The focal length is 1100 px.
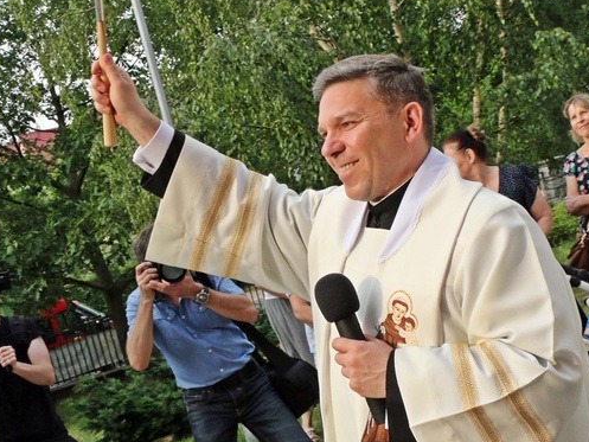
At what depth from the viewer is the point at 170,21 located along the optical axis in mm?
16039

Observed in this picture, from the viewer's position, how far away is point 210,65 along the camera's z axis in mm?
11833

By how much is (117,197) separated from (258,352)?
7.88 meters

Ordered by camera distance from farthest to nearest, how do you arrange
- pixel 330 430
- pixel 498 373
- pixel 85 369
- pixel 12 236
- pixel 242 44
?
pixel 85 369, pixel 12 236, pixel 242 44, pixel 330 430, pixel 498 373

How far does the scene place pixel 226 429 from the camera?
5.30m

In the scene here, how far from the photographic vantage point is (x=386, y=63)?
10.4 ft

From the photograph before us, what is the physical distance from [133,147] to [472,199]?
10.4 metres

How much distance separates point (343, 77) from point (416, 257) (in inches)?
22.7

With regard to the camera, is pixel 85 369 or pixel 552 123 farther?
pixel 85 369

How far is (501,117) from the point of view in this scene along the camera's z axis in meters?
13.5

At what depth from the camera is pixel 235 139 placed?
1203 cm

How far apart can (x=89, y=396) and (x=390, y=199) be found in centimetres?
787

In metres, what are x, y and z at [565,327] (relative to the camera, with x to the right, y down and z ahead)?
(0.68, 0.27, 2.79)

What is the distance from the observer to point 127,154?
43.0 ft

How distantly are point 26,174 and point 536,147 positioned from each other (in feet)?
25.9

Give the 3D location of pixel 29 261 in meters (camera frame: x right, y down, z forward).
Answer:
(-4.00, 0.61, 16.44)

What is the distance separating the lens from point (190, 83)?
1400cm

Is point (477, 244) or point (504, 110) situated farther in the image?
point (504, 110)

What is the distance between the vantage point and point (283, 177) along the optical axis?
12.2m

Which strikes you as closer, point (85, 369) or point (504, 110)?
point (504, 110)

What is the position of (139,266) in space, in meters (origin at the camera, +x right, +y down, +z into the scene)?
(-0.75, 0.22, 5.32)

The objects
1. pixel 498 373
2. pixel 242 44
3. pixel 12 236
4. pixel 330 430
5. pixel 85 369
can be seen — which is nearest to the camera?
pixel 498 373

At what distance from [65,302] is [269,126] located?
8.40 meters
